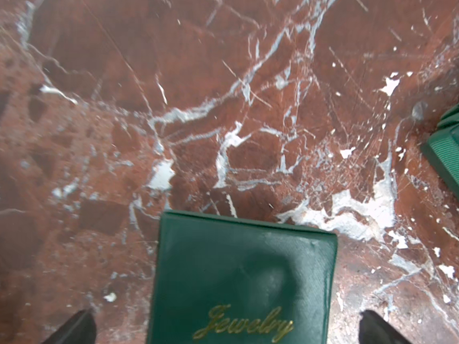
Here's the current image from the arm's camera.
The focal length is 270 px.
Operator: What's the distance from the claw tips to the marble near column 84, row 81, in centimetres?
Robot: 17.4 cm.
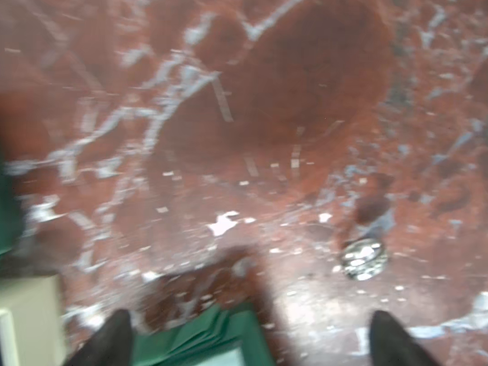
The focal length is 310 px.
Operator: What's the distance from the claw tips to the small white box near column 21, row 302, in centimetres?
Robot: 13.5 cm.
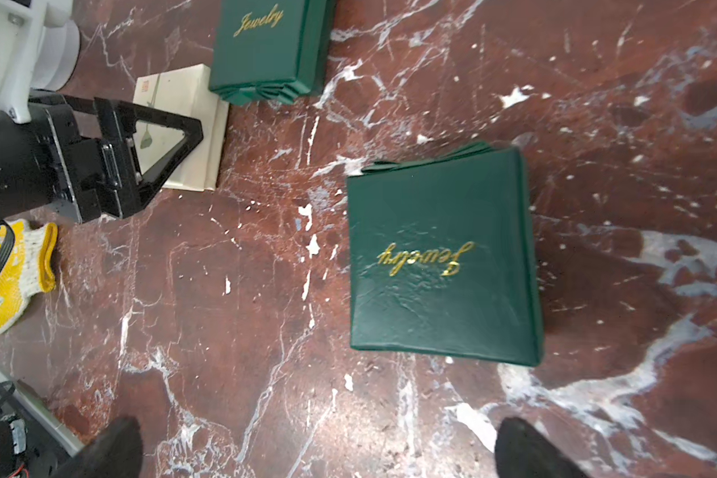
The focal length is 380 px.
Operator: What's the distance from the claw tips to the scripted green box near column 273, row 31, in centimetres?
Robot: 23.3 cm.
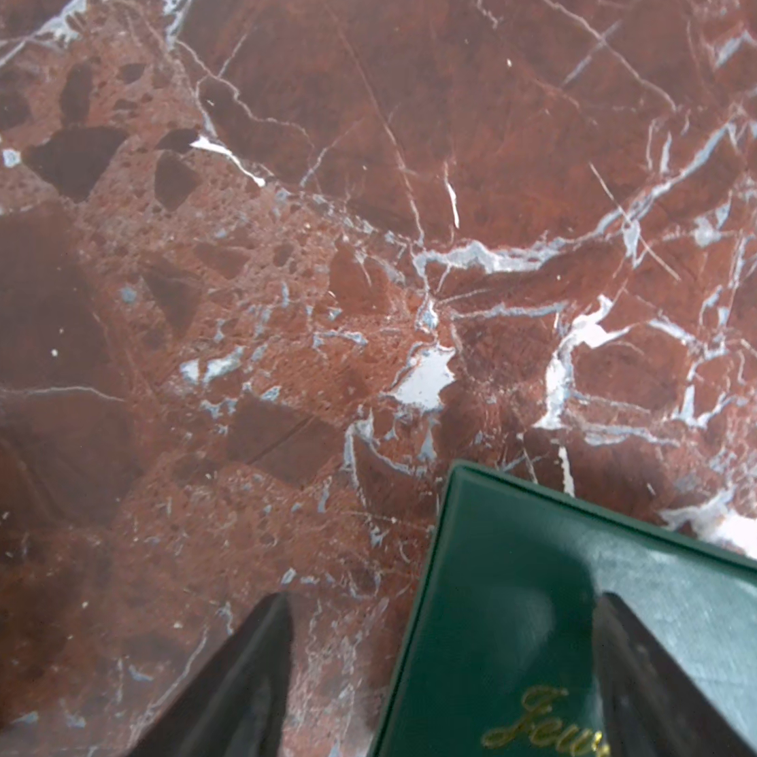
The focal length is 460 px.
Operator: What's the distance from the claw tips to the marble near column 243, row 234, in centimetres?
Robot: 11.9 cm.
